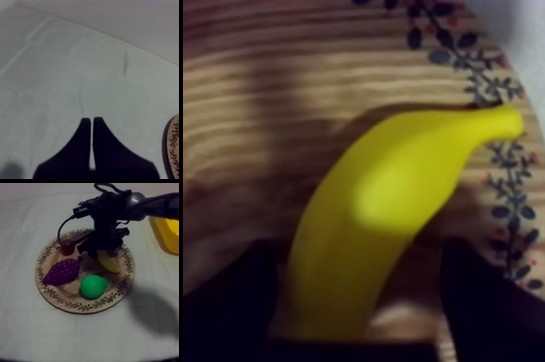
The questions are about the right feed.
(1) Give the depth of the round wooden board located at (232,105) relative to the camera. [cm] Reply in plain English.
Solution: From the lens, the round wooden board located at (232,105) is about 12.3 centimeters away.
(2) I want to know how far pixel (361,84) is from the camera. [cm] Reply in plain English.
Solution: The camera's distance to pixel (361,84) comes out to 12.3 centimeters.
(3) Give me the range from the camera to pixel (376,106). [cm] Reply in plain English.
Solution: The estimated depth of pixel (376,106) from the camera is 12.5 centimeters.
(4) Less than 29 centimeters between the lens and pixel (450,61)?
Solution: Yep.
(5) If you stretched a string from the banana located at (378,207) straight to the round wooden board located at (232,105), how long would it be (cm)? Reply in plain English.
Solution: The estimated distance from the round wooden board located at (232,105) to the banana located at (378,207) is 6.4 centimeters.
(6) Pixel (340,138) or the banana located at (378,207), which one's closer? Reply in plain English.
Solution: In the comparison between the banana located at (378,207) and pixel (340,138), the closer to the camera is the banana located at (378,207).
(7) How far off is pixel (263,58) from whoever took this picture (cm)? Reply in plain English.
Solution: The estimated depth of pixel (263,58) from the camera is 11.9 centimeters.
